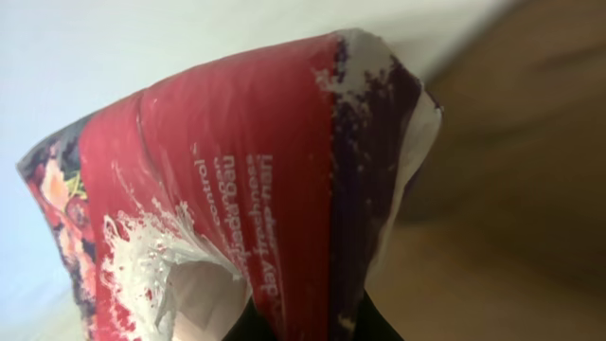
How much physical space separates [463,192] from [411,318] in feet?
0.35

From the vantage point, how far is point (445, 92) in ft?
0.92

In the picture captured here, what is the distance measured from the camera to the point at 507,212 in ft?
0.73

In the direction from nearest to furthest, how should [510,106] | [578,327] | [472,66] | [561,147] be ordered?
1. [578,327]
2. [561,147]
3. [510,106]
4. [472,66]

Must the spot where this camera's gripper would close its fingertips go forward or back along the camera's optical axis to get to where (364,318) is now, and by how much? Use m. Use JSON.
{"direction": "back", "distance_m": 0.036}

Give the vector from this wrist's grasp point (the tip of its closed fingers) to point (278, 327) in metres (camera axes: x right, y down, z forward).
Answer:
(-0.004, -0.004, -0.036)

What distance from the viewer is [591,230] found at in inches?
7.55

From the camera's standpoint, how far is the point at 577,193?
202 millimetres

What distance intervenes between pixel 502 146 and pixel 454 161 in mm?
36

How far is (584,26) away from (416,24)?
0.400 ft

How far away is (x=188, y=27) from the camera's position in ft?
0.61

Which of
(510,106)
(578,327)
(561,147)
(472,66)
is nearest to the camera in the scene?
(578,327)

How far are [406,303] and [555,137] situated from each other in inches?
6.47

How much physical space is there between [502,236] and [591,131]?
3.62 inches

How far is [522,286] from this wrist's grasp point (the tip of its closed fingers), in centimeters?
18.9

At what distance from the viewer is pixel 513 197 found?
0.22m

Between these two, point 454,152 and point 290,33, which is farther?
point 454,152

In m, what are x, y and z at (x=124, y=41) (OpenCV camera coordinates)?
(-0.105, -0.076, 0.182)

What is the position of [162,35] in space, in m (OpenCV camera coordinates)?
(-0.084, -0.081, 0.185)

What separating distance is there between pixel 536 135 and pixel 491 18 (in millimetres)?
122

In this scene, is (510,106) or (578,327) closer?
(578,327)

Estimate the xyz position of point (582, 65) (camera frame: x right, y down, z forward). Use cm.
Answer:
(20.6, -7.5, 22.2)

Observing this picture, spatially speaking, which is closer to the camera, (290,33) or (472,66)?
(290,33)

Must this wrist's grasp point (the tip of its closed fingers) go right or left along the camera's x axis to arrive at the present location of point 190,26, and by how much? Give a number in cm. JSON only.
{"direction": "left", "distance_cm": 6.6}

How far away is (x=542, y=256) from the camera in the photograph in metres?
0.20

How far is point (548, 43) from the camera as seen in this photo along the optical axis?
0.24 meters

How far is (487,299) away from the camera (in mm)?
212
